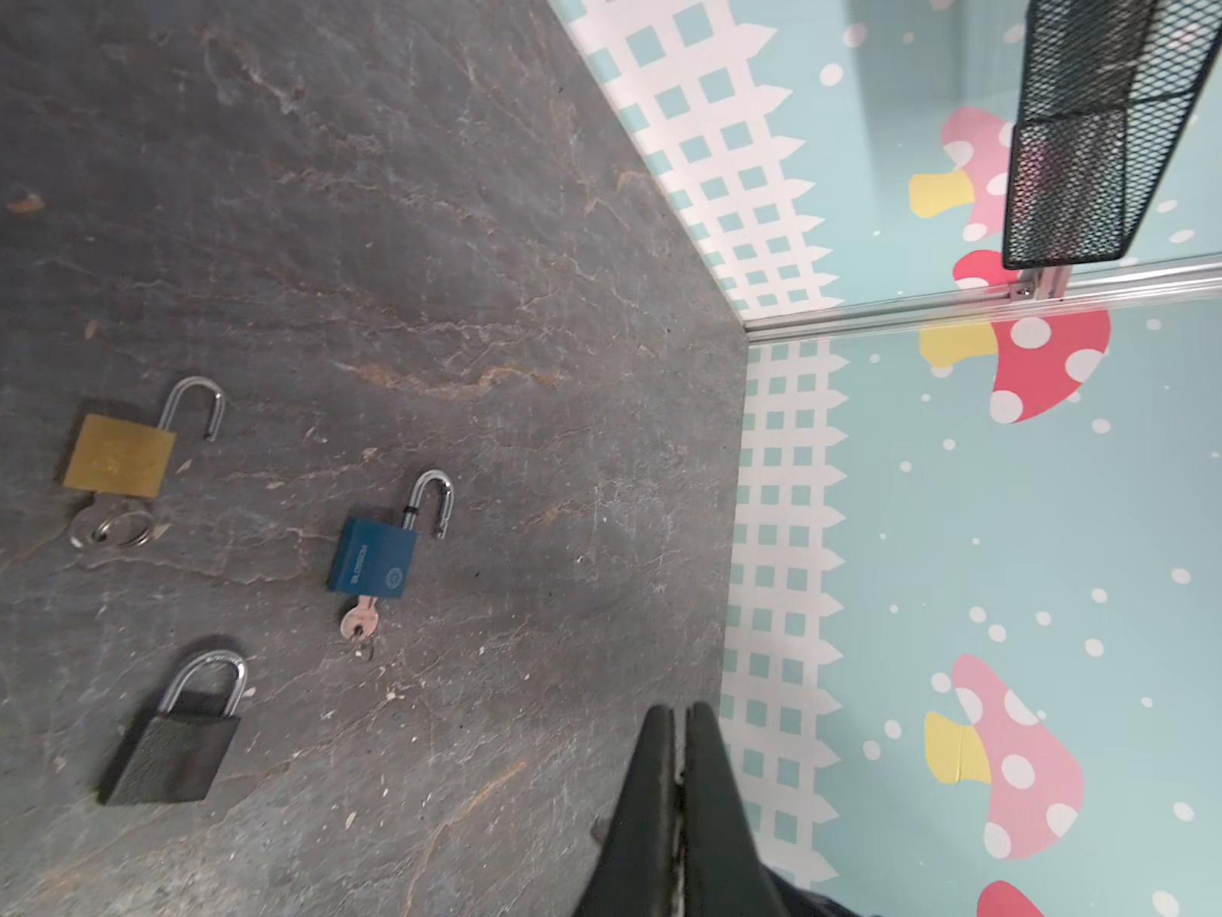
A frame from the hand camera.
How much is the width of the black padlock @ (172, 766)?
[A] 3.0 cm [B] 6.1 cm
A
